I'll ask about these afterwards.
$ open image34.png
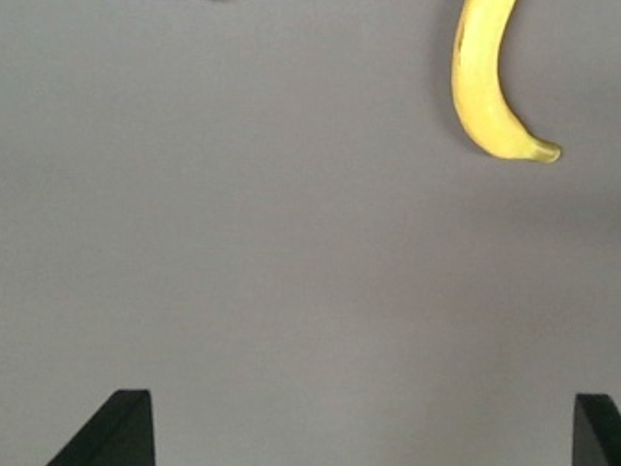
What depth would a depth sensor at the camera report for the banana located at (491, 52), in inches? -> 20.8
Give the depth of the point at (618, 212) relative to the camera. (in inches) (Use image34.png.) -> 23.0
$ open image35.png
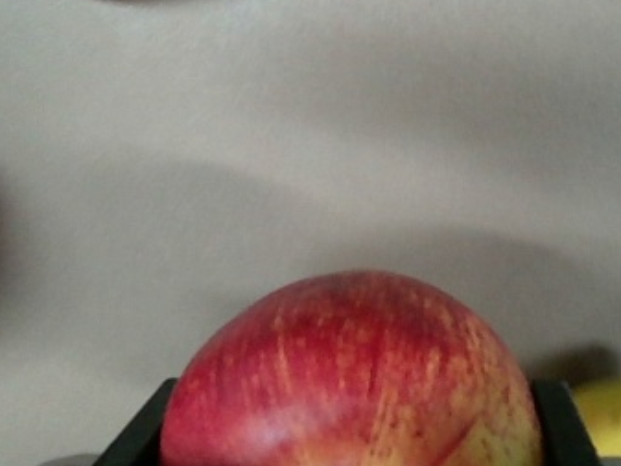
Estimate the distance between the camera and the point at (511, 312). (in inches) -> 8.4
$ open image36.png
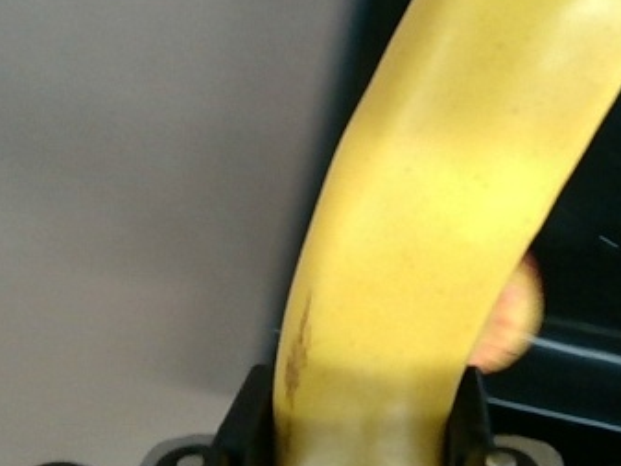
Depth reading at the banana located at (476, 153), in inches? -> 4.3
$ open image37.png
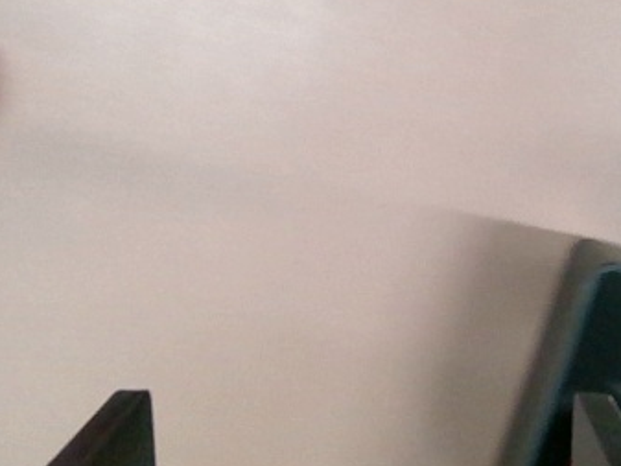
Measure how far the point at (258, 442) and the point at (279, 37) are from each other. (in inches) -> 10.7
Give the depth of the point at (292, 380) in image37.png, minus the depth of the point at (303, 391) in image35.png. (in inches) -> 14.7
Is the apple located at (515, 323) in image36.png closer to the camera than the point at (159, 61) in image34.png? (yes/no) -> Yes.
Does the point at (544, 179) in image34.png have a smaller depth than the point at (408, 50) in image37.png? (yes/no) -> No.
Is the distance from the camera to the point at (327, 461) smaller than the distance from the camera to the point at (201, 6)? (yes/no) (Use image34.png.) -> No.
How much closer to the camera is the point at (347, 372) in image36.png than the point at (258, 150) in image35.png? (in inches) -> 3.2
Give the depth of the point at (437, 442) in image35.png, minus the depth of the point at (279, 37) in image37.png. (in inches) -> -13.0
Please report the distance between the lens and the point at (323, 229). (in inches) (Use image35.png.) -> 8.4
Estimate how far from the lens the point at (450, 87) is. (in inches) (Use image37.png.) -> 16.9
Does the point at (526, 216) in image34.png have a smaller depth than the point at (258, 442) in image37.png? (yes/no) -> No.
